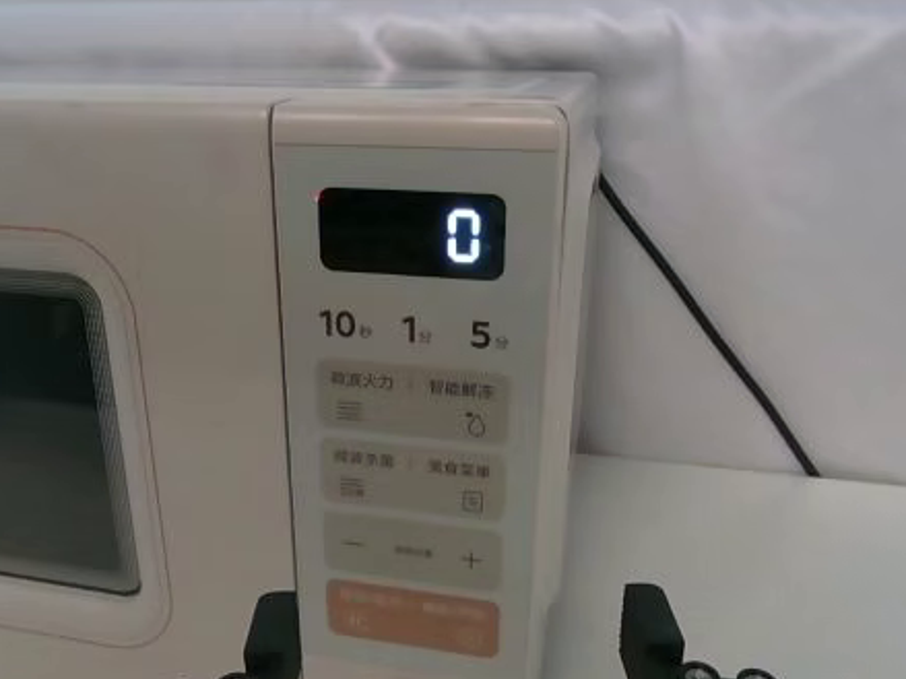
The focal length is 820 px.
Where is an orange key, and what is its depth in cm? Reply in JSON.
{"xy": [413, 626], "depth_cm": 26.9}
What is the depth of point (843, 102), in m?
0.449
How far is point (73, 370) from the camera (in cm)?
27.1
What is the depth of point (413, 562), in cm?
26.0
